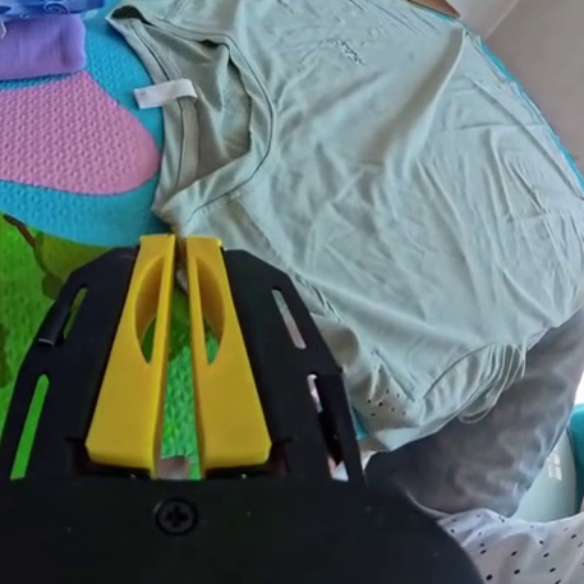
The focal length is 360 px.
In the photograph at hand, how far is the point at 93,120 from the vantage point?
0.22 metres

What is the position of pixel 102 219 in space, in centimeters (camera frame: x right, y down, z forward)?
(-12.1, -4.6, 20.7)

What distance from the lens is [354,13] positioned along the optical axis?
526 mm

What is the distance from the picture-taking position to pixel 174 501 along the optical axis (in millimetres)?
52

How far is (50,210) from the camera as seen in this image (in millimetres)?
189

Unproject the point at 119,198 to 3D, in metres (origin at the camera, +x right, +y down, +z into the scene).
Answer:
(-0.115, -0.062, 0.217)

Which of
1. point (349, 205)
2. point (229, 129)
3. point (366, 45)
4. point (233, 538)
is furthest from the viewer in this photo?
point (366, 45)

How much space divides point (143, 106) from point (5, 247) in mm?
162

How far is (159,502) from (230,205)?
0.24 m

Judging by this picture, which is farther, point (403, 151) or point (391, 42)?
point (391, 42)

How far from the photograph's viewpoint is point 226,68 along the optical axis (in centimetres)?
30.7

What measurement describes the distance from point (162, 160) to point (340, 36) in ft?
1.27

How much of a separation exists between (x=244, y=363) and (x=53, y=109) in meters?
0.26

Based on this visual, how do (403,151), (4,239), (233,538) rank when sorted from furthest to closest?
1. (403,151)
2. (4,239)
3. (233,538)

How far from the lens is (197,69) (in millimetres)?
292

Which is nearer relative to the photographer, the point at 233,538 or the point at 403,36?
the point at 233,538

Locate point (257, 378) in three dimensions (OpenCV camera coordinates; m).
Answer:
(-0.007, 0.019, 0.079)

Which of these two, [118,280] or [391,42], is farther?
[391,42]

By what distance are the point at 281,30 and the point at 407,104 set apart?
7.56 inches

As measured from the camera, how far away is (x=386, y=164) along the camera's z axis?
36.3 centimetres

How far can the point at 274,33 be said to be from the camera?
0.38 metres

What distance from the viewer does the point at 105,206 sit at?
0.21 metres
